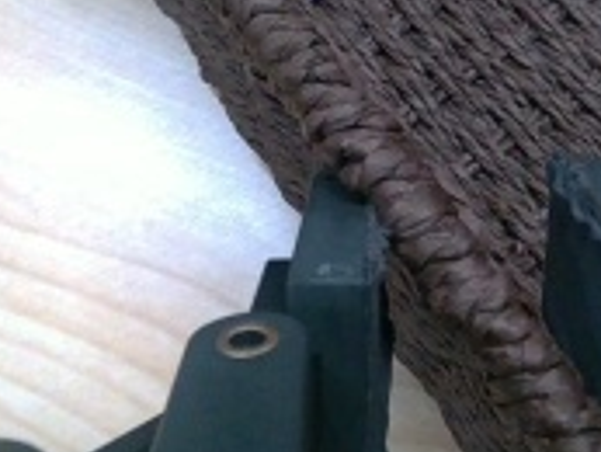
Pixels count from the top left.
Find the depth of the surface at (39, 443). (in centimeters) ~21 centimeters
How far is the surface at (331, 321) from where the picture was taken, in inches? ~3 inches
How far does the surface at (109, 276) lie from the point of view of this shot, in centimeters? ~22 centimeters
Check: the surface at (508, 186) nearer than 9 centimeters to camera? no
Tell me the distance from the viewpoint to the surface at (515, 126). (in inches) ~8 inches
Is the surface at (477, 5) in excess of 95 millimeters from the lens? yes
